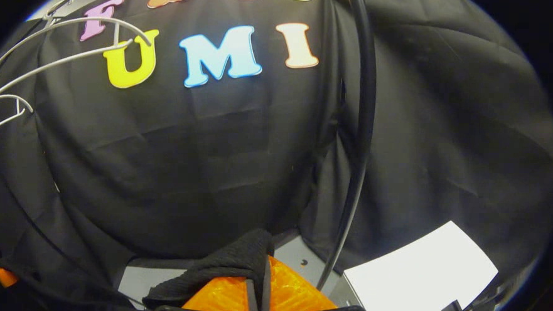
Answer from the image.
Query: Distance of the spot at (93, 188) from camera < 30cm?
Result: No
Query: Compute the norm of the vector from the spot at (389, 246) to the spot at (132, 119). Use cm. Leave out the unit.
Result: 136.5
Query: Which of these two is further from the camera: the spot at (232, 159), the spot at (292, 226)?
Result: spot at (292, 226)
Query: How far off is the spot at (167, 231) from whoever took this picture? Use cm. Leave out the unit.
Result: 92.4
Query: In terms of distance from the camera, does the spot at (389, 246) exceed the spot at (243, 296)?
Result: Yes
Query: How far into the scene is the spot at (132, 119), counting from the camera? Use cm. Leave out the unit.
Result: 72.1
